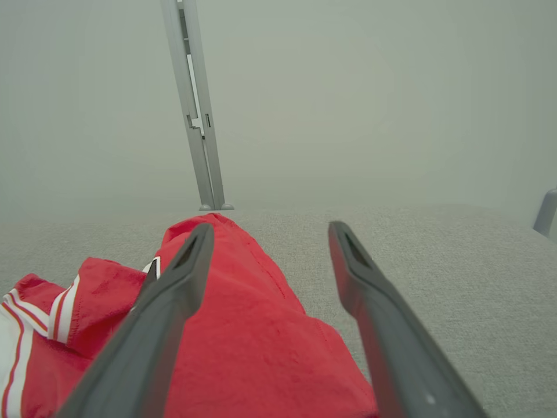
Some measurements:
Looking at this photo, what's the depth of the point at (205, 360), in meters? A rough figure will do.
0.21 meters
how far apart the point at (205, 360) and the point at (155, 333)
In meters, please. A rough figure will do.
0.17 meters
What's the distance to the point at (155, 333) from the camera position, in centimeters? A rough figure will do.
6 centimeters
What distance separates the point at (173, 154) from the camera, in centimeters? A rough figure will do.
78 centimeters
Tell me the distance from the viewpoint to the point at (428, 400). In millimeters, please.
53 millimeters
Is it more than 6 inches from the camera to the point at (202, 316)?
yes
